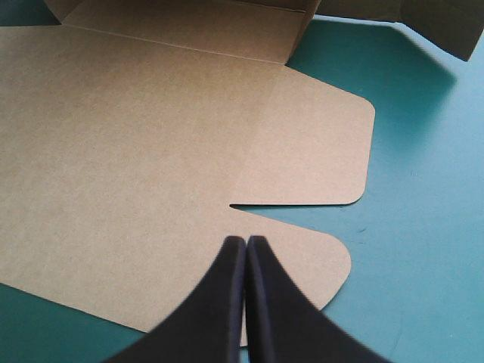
What lateral correction lines the TCP up with the box located at (151, 136)?
=> 0.079 m left
How far past the fingertips, in the pointing direction, is the box located at (151, 136)?
=> Approx. 0.205 m
